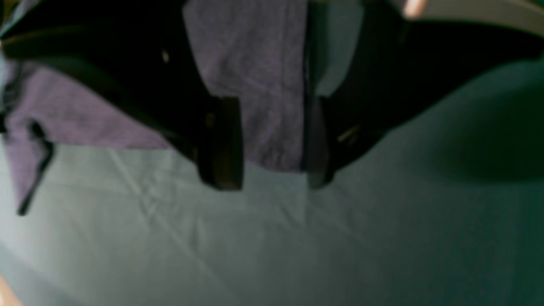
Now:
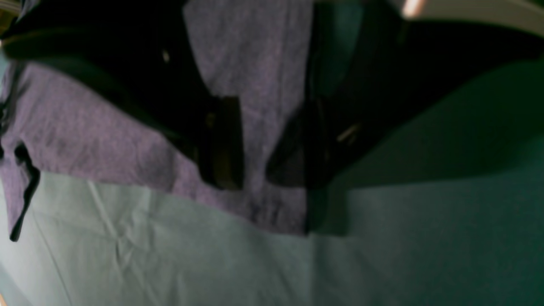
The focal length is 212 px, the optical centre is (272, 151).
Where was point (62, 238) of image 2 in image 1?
[83, 202]
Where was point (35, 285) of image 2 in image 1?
[48, 252]
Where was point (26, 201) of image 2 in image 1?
[39, 175]
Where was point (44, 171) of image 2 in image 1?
[62, 144]
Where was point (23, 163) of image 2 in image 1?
[37, 138]
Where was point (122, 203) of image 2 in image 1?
[145, 166]
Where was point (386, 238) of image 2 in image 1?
[353, 174]
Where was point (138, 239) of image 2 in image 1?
[161, 193]
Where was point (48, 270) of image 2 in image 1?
[66, 233]
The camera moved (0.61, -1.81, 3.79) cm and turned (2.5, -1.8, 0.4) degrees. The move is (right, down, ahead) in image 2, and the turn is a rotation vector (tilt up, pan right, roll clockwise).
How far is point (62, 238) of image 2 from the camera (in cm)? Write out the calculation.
Same point in image 1: (83, 202)
Lens distortion: too large to triangulate
Estimated depth ≈ 24.3 cm
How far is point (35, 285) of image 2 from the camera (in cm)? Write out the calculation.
Same point in image 1: (48, 252)
Lens distortion: too large to triangulate
Estimated depth ≈ 28.1 cm
